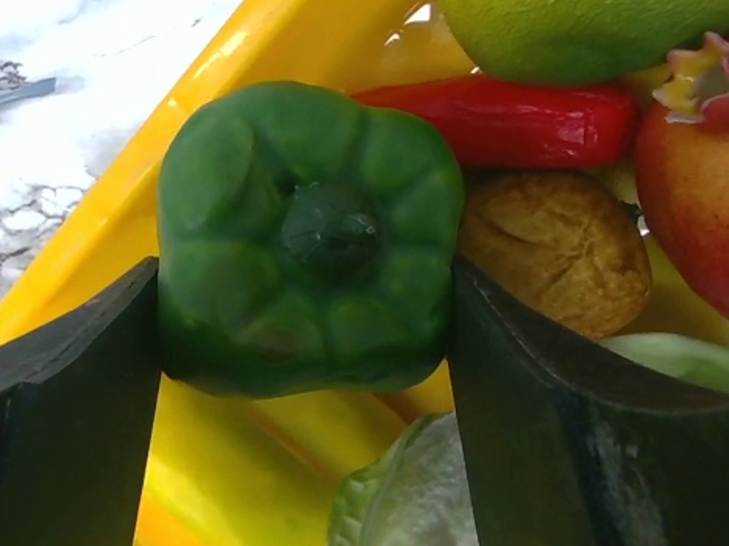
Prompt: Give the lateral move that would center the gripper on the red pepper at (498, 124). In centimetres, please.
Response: For the red pepper at (498, 124): 4.8 centimetres right.

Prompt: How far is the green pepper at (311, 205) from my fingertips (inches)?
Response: About 1.4 inches from the green pepper at (311, 205).

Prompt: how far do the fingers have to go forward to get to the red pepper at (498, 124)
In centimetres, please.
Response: About 3.3 centimetres along the axis.

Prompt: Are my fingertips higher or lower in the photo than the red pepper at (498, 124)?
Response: In the photo, the fingertips appear lower than the red pepper at (498, 124).

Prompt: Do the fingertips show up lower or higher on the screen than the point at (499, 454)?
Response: In the photo, the fingertips appear higher than the point at (499, 454).

